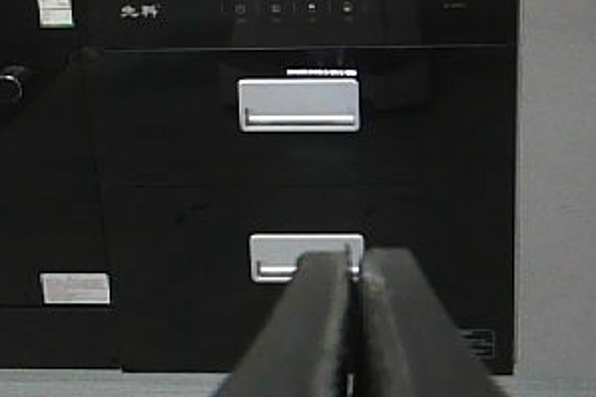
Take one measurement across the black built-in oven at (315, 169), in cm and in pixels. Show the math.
Real size ≈ 57.6 cm
Edges: (100, 169), (513, 169)
Size in pixels = 513 − 100 = 413 px
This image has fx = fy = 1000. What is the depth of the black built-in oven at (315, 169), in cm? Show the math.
Depth = focal length × real size ÷ size in pixels = 1000 × 57.6 ÷ 413 = 139.5 cm
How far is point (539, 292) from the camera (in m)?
1.435
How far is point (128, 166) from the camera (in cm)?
140.7
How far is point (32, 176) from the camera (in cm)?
141.8
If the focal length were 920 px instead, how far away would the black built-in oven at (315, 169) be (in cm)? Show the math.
Depth = focal length × real size ÷ size in pixels = 920 × 57.6 ÷ 413 = 128.3 cm
